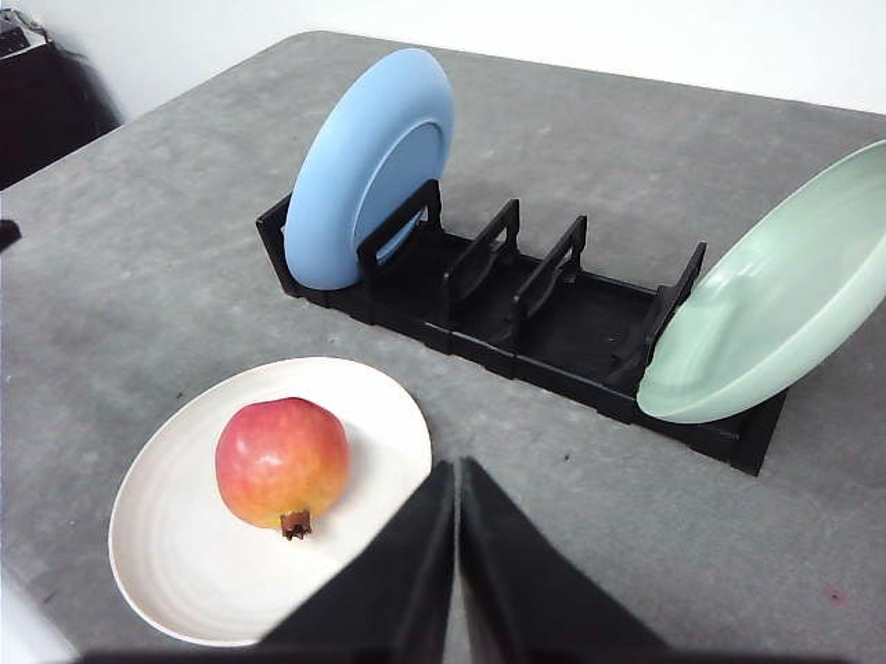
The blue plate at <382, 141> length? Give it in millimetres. Best guess, 182 mm.
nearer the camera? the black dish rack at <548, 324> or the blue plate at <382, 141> Closer: the blue plate
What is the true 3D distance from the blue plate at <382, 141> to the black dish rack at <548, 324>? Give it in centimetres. Around 18.4 cm, point to point.
